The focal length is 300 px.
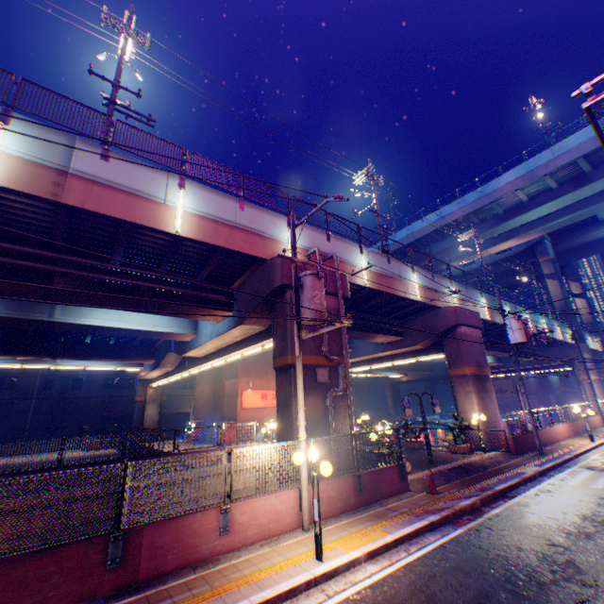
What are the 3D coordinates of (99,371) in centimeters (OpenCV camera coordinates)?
(-2836, 972, 4231)

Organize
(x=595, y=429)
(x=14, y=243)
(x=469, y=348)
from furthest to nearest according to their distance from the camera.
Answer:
(x=595, y=429)
(x=469, y=348)
(x=14, y=243)

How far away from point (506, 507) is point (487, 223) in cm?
3727

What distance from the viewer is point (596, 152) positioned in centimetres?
2897

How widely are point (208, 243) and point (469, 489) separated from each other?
13428 millimetres

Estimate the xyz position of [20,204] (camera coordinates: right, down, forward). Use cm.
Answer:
(-885, -307, 948)

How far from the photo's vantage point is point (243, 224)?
12.9 metres

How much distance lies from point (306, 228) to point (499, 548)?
13.2 meters

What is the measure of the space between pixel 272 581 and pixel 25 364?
31782 mm

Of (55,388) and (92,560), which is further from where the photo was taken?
(55,388)

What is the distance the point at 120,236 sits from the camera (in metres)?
10.8

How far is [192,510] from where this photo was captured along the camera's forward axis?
6.75 m

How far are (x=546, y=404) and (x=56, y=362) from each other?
70.4 m

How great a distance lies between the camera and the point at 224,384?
30.7 m

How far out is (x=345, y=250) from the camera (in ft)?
54.5

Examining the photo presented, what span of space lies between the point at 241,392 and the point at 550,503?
22841 mm

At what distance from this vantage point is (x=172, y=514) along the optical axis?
6512 mm

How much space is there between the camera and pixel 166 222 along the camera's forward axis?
10891 mm

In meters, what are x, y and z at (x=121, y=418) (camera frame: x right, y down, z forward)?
(-26.93, 17.37, 45.00)

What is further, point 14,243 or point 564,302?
point 564,302

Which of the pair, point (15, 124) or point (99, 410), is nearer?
point (15, 124)

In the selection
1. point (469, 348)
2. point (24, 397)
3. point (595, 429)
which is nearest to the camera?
point (469, 348)

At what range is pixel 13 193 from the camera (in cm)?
913
